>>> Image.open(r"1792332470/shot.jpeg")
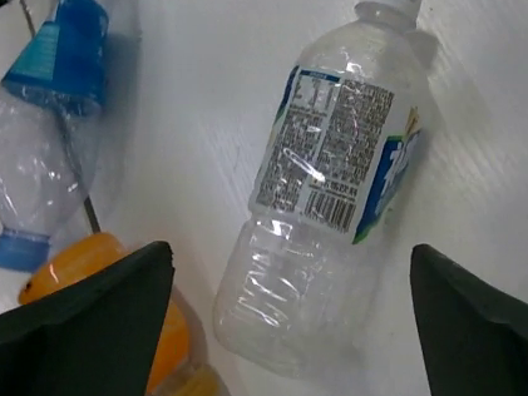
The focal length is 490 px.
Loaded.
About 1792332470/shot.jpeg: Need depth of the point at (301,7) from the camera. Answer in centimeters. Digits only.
29.9
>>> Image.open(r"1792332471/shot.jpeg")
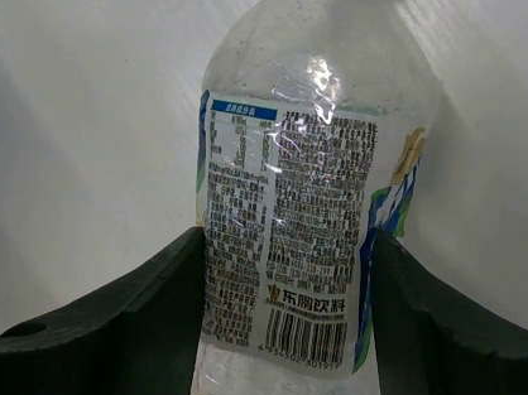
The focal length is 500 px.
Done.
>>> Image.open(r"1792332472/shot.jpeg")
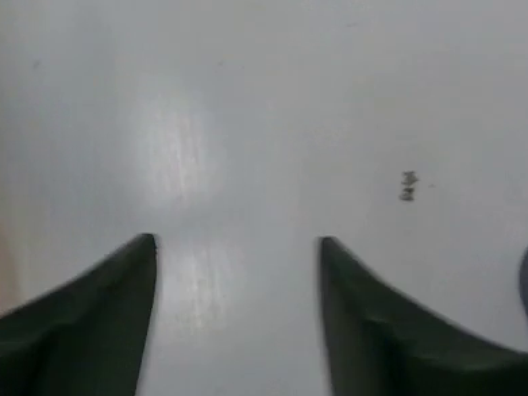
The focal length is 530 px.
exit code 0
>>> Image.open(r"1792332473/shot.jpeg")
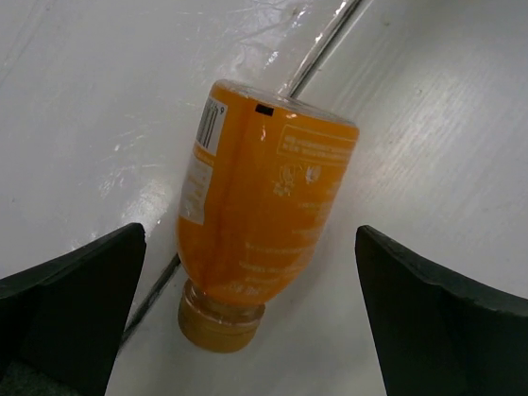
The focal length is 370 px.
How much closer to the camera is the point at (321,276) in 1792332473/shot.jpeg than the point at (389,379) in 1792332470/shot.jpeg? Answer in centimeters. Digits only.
6.3
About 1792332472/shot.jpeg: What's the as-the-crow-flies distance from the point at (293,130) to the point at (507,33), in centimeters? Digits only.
26.9
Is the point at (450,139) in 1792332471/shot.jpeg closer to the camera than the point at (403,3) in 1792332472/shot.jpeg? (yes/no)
Yes
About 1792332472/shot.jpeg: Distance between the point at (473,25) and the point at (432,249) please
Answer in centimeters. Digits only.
25.6
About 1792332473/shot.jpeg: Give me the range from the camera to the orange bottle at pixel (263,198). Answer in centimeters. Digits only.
13.2
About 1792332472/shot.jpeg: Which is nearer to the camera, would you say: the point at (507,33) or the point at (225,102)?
point at (225,102)
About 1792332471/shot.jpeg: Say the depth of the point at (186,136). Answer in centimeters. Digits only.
20.5
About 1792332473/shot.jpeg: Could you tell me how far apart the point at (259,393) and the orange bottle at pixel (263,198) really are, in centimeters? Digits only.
12.7
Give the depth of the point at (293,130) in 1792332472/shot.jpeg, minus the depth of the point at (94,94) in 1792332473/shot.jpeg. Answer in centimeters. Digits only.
25.4
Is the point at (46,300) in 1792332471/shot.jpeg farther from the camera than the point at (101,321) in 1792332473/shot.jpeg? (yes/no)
Yes
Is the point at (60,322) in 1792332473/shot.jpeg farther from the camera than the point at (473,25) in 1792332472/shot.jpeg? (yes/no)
No
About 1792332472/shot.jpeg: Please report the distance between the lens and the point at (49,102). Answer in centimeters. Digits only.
43.5
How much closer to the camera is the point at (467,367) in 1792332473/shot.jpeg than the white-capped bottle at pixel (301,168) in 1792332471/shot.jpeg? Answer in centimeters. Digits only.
5.6
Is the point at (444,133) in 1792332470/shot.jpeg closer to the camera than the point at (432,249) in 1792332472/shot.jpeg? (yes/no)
Yes
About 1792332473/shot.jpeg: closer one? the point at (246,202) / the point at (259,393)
point at (246,202)
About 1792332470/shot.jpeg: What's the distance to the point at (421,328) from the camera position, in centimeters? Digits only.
13.2
